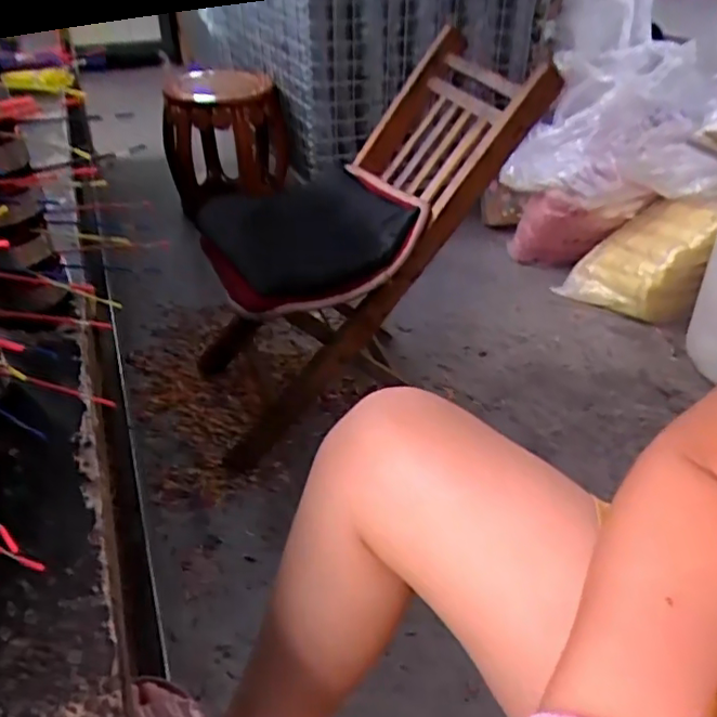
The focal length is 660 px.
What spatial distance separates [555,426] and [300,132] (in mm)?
995

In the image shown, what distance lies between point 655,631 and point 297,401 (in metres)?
0.95

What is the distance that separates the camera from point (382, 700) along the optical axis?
855 millimetres

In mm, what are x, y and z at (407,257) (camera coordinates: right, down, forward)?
(75, -155, 1007)

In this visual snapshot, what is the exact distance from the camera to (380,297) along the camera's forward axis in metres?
1.04

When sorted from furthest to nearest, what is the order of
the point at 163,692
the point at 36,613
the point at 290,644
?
1. the point at 163,692
2. the point at 290,644
3. the point at 36,613

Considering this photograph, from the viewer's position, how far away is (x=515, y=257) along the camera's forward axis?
1.64 metres

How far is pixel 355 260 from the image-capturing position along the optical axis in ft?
3.36

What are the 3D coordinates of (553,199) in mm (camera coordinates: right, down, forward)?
(421, -342, 1420)

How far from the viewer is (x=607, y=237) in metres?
1.50

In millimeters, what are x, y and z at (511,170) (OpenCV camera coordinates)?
(330, -404, 1418)

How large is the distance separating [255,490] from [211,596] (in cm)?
20.1

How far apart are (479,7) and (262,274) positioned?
91.2cm

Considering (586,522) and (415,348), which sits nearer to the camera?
(586,522)

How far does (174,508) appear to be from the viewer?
1.11m

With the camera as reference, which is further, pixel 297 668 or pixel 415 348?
pixel 415 348

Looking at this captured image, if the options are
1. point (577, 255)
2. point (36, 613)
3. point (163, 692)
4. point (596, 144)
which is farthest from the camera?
point (577, 255)

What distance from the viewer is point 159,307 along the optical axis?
1540mm

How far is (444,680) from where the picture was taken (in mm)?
873

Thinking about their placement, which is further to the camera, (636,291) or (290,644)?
(636,291)

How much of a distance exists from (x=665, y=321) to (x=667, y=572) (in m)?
1.32

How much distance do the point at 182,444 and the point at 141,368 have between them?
9.58 inches

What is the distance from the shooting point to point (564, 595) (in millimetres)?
423
